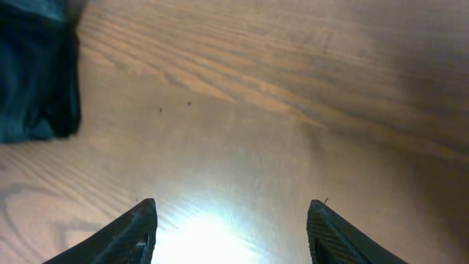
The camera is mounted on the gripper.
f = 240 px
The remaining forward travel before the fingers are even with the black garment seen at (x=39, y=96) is 229 mm.
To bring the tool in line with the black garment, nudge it left.
